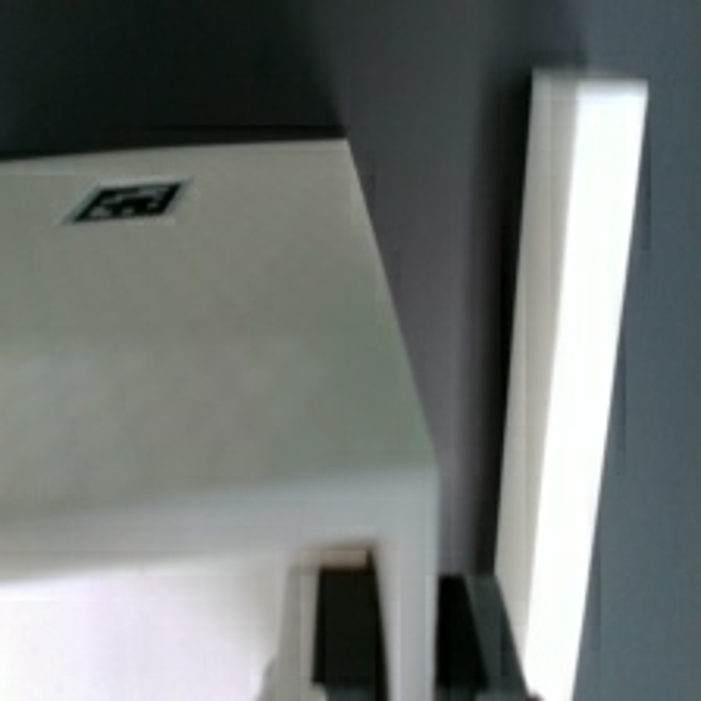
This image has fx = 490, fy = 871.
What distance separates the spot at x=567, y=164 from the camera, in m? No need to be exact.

Its depth is about 0.14 m.

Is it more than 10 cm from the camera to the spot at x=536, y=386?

Yes.

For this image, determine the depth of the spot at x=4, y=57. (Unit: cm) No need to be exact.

The camera is 15 cm from the spot at x=4, y=57.

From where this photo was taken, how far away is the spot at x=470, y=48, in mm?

The spot at x=470, y=48 sits about 160 mm away.

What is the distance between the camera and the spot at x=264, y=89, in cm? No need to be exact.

Around 16 cm.

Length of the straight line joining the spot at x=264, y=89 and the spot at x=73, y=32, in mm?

Straight line: 57 mm.

